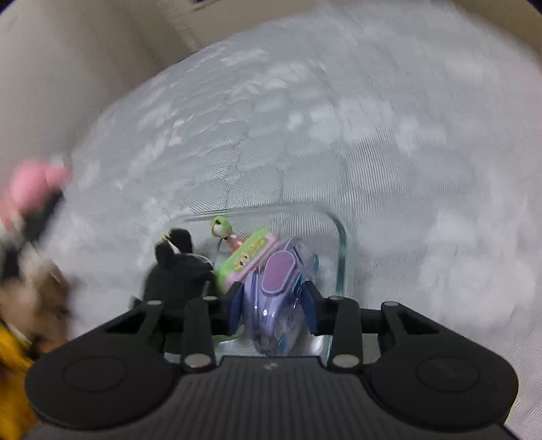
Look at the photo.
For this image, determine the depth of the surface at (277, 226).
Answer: about 25 cm
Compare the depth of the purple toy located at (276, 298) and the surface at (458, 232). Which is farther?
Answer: the surface at (458, 232)
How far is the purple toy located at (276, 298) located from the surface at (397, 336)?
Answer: about 7 cm
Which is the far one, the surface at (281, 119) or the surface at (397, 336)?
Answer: the surface at (281, 119)
